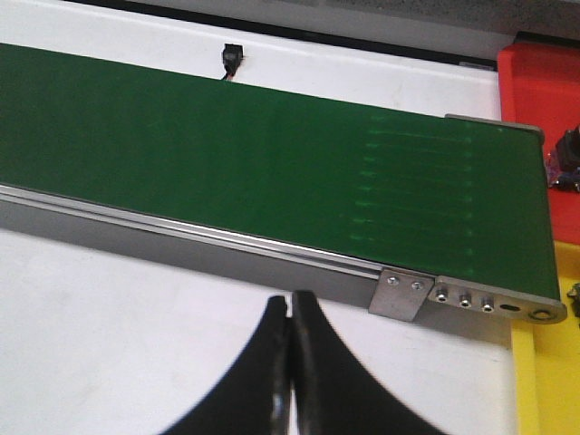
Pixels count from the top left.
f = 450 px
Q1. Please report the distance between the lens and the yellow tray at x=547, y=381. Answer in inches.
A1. Approx. 12.3 inches.

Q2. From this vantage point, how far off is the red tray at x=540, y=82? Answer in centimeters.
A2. Approx. 49.7 centimeters.

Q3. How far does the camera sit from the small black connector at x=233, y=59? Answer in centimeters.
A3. Approx. 50.2 centimeters.

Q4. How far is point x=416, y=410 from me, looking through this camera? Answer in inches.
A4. Approx. 11.9 inches.

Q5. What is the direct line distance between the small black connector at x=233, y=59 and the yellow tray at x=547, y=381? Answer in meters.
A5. Approx. 0.420 meters.

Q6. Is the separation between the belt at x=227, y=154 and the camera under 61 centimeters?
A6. Yes.

